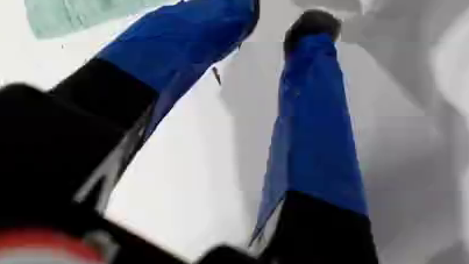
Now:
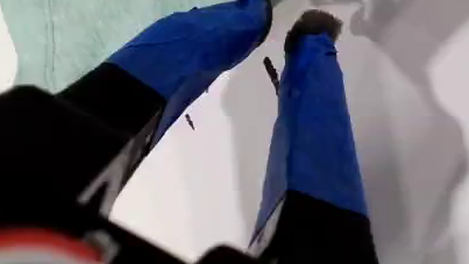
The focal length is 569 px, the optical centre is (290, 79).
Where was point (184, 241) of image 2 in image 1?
[198, 196]
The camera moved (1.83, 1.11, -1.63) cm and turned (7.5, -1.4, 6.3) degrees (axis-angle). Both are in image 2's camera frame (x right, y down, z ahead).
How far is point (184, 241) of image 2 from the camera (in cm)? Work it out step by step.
In image 1: (198, 196)
Lens distortion: small
With the camera's turn undone = (198, 196) rotated by (-7.5, 1.4, -6.3) degrees = (227, 285)
Shift in y = 285 - 241 = 44 px
Pixels from centre = 285 - 79 = 206 px
Depth = (focal length · move down - pixels from centre · move ahead) / shift = (569 · 1.11 - 206 · (-1.63)) / 44 = (631.59 - (-335.78)) / 44 = 967.37 / 44 = 22.0 cm
